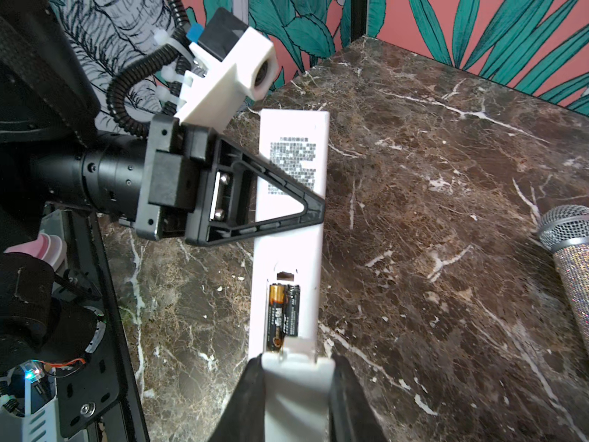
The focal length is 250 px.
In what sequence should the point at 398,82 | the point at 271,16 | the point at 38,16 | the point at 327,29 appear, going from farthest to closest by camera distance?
the point at 327,29
the point at 271,16
the point at 398,82
the point at 38,16

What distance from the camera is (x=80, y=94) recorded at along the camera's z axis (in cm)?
14.5

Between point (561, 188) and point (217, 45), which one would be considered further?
point (561, 188)

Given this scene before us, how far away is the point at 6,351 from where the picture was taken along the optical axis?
0.228m

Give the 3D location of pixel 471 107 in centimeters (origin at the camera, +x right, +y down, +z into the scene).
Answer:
(30.3, -18.1, 43.0)

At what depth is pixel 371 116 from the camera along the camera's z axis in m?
0.465

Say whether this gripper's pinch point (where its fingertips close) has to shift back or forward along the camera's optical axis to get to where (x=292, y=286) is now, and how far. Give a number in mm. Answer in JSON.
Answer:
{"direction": "forward", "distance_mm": 76}

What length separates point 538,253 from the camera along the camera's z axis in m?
0.285

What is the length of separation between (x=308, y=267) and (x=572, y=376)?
0.274 m

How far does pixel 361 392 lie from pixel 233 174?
0.418ft

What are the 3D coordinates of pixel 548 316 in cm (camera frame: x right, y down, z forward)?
(26.2, 9.3, 25.1)

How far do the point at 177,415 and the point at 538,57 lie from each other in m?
0.716

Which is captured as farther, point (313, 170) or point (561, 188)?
point (561, 188)

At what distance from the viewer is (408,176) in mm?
376

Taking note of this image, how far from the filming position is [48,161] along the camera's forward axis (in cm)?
16.0

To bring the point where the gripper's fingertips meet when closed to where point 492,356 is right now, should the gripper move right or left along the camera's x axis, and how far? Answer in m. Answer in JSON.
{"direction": "right", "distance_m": 0.199}

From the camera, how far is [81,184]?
0.162 m

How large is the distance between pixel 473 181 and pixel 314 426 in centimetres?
38.0

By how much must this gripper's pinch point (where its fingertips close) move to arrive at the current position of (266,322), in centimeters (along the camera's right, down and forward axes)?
(-1.8, 1.2, 7.6)

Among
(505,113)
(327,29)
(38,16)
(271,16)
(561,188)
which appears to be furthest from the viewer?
(327,29)

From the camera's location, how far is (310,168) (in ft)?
0.559

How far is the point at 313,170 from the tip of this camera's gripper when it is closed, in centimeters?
11.6

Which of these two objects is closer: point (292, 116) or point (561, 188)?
point (292, 116)

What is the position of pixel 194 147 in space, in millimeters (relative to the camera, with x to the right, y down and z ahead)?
(-58, -39, 143)

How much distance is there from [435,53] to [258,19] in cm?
38.4

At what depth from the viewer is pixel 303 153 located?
17.1 centimetres

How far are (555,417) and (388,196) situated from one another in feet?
0.867
